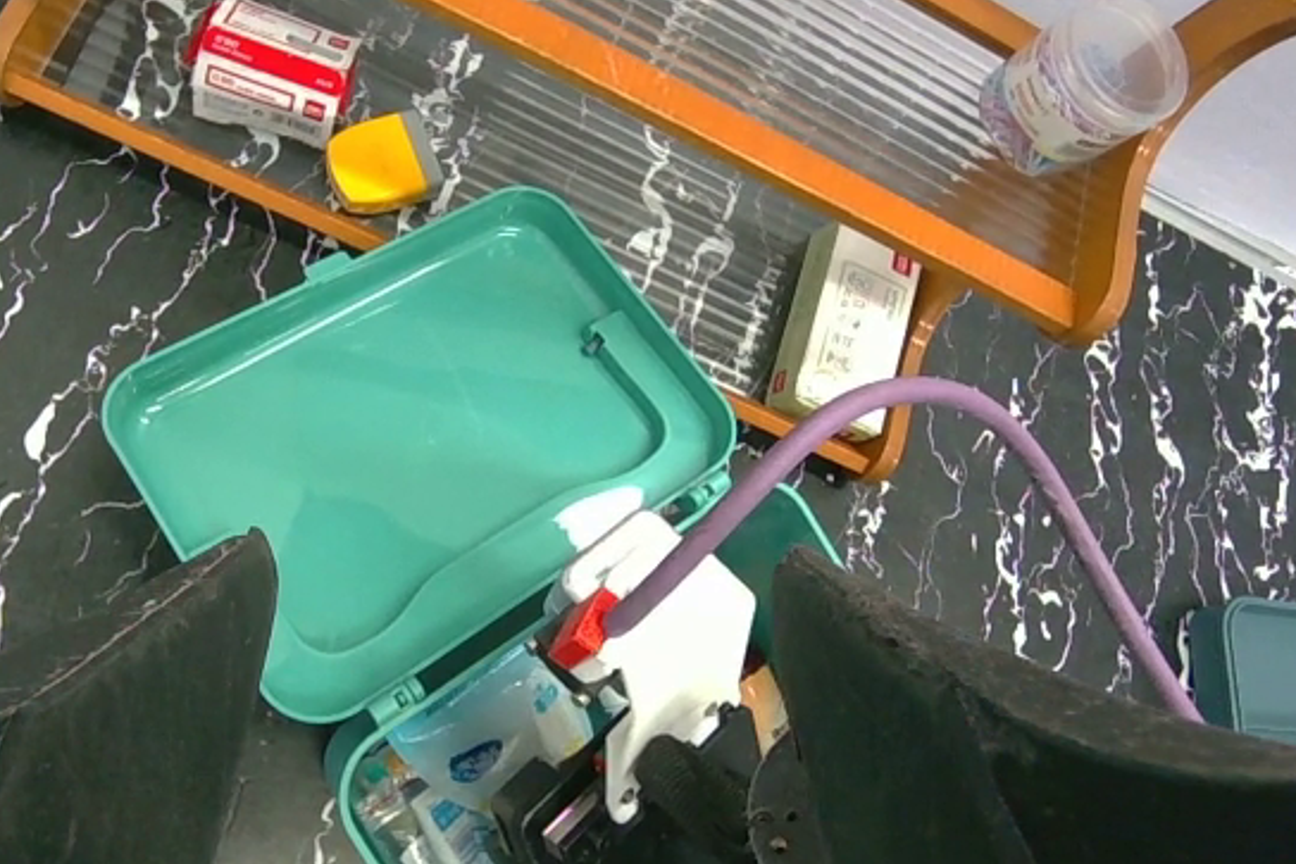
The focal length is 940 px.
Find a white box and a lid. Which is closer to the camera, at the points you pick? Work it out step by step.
White box: pixel (849, 315), depth ≈ 50.7 cm
Lid: pixel (441, 415), depth ≈ 39.0 cm
Comparison: 39.0 < 50.7
Closer to the camera: lid
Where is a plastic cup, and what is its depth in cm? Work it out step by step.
Pixel: (1099, 77)
Edge pixels: (1046, 28), (1118, 143)
Apparent span = √((1118 - 1046)² + (143 - 28)²) = 136 px
Physical span ≈ 5.6 cm
Distance from the camera = focal length · physical span / apparent span = 940 · 5.6 / 136 = 38.7 cm
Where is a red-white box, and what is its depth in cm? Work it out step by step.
Pixel: (268, 70)
Edge pixels: (191, 45), (345, 101)
Apparent span = √((345 - 191)² + (101 - 45)²) = 164 px
Physical span ≈ 7.6 cm
Distance from the camera = focal length · physical span / apparent span = 940 · 7.6 / 164 = 43.6 cm
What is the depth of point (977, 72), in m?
0.421
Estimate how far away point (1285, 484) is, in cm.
64.0
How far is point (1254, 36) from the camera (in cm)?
36.5
